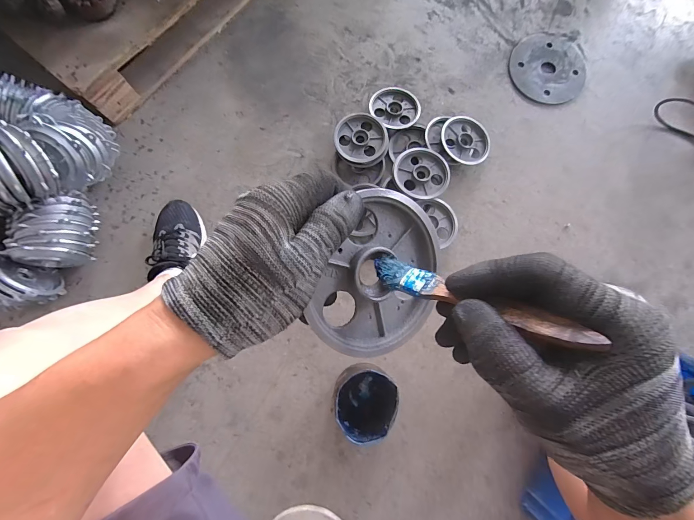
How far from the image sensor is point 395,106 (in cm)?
78.1

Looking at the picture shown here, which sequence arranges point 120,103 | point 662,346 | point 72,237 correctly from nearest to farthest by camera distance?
point 662,346
point 72,237
point 120,103

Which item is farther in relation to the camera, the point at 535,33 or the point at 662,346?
the point at 535,33

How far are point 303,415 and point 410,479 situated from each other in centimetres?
25.8

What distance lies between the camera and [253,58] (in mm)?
818

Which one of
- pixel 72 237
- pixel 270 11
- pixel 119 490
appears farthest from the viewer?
pixel 270 11

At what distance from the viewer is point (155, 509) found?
0.281m

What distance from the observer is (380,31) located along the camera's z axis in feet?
2.729

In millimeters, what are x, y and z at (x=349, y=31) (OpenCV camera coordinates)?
(5, -599, 825)

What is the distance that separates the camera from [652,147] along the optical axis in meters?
0.787

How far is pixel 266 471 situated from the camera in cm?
65.4

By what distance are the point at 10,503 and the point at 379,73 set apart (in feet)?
3.033

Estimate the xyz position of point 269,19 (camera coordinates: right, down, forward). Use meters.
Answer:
(-0.205, -0.636, 0.830)

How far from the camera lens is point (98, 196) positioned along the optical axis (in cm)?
74.6

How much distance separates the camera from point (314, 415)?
662 millimetres

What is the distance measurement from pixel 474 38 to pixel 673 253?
2.384ft

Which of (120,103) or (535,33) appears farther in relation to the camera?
(535,33)

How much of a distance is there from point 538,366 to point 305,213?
0.145 m

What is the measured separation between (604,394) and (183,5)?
39.02 inches

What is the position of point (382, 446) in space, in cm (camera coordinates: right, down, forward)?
(7.4, 39.2, 66.1)

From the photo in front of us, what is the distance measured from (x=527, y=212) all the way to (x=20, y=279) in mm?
1114

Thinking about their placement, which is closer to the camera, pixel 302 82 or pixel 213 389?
pixel 213 389

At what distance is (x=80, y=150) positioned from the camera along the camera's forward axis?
58.7cm
